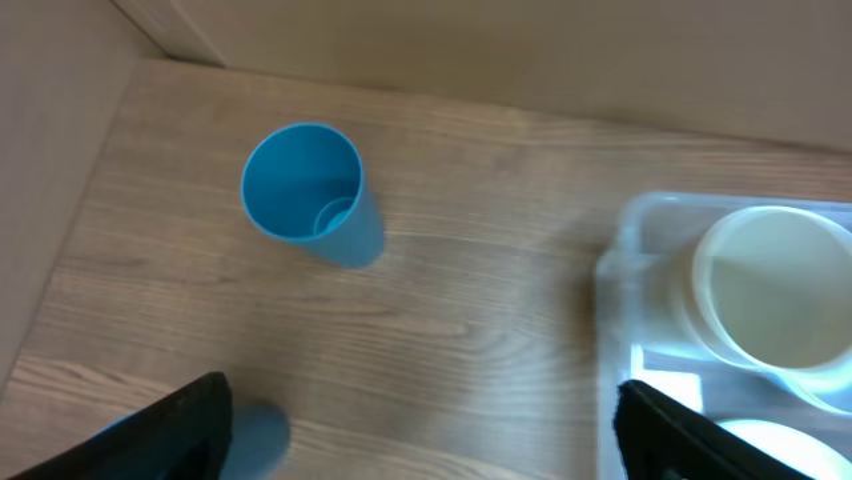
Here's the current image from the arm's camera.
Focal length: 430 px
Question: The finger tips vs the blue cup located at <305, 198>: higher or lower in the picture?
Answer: lower

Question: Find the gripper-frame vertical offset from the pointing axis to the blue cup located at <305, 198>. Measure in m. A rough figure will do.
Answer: down 0.07

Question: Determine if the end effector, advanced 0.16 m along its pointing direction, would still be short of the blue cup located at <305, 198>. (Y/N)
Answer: Y

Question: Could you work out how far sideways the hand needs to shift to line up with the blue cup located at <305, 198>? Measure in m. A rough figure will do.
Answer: left 0.11

